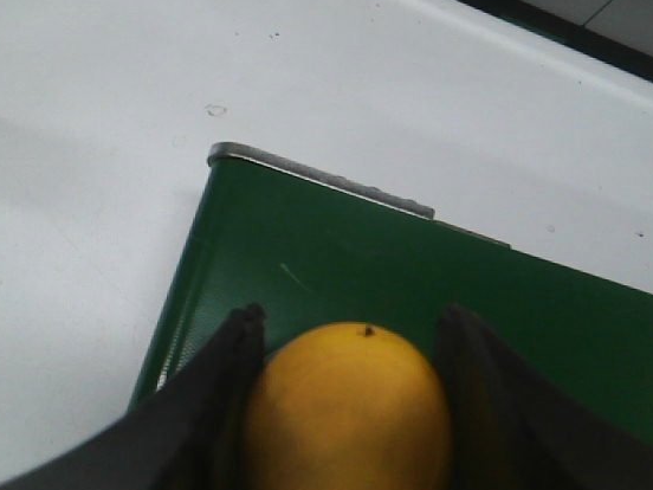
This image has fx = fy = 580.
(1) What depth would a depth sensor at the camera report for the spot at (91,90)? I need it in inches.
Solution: 10.2
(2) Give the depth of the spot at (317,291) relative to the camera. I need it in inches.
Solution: 7.5
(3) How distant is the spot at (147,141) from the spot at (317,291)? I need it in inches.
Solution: 4.7
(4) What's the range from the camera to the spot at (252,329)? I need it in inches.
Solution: 4.5
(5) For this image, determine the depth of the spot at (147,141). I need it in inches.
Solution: 10.2
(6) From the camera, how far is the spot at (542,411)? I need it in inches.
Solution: 3.2
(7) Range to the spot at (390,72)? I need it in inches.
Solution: 11.8
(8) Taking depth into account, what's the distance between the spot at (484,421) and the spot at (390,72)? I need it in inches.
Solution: 9.4
